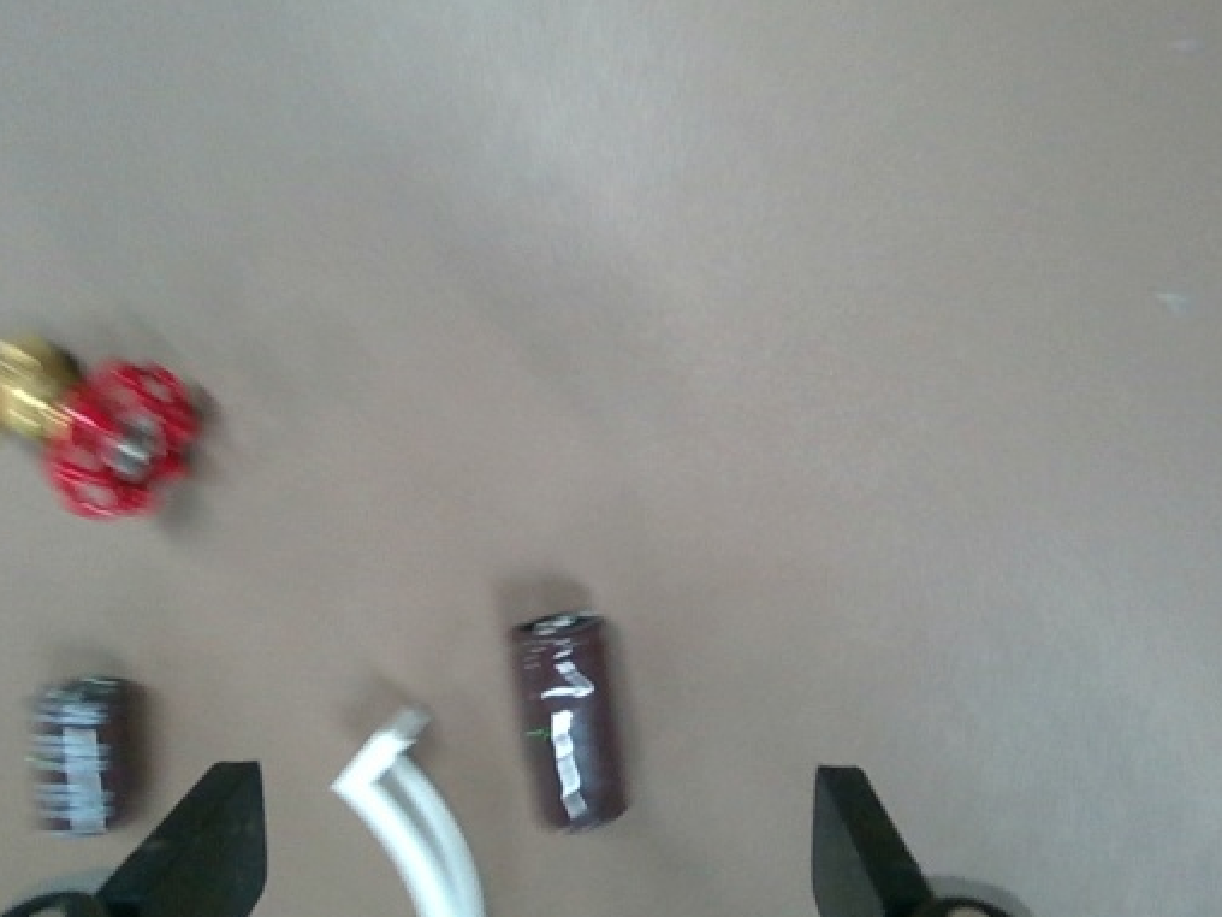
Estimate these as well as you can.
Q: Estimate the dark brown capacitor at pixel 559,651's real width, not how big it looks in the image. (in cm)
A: ~2.8cm.
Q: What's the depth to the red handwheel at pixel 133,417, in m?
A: ~0.283m.
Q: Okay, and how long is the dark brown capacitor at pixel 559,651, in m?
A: ~0.065m.
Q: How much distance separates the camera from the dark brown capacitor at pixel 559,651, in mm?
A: ~282mm.
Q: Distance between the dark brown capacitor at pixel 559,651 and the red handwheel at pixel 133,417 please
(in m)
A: ~0.148m.
